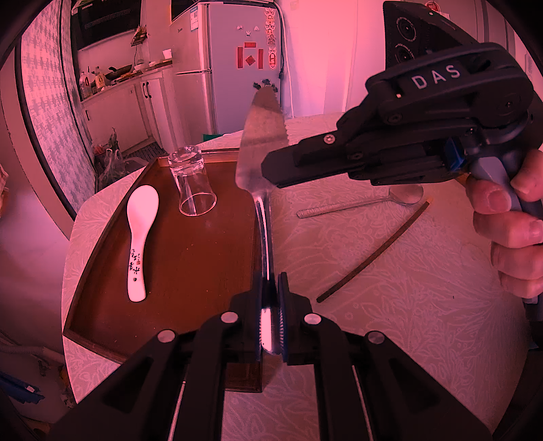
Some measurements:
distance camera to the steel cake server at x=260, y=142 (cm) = 10.7
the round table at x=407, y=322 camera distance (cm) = 13.9
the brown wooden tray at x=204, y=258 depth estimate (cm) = 18.0
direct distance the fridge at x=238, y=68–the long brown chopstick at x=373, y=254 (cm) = 87.1
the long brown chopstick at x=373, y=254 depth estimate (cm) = 18.6
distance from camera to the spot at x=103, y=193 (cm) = 27.2
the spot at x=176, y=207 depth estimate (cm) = 22.5
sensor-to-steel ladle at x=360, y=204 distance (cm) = 24.2
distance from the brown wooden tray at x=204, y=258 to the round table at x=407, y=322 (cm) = 19.4
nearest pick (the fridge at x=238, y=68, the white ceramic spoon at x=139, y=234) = white ceramic spoon
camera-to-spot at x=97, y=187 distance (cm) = 110.3
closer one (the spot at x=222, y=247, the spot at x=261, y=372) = spot at x=261, y=372
